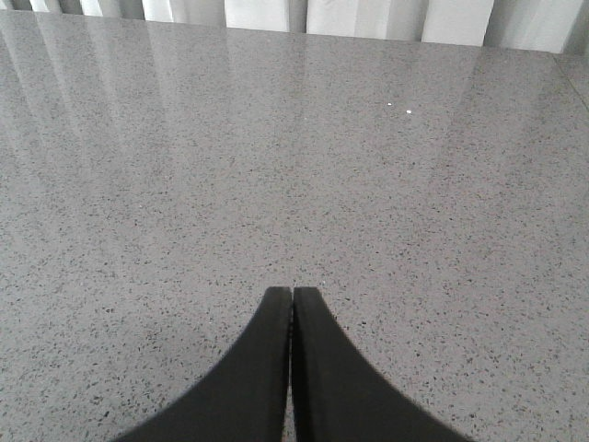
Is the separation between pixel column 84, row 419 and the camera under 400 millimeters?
Yes
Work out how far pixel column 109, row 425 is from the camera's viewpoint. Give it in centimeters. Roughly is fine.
29 centimeters
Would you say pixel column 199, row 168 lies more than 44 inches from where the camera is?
No
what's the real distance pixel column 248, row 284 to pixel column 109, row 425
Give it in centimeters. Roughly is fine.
14 centimeters
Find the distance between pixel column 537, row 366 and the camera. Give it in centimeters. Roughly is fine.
33 centimeters
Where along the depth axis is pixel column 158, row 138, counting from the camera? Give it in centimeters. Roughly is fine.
51 centimeters
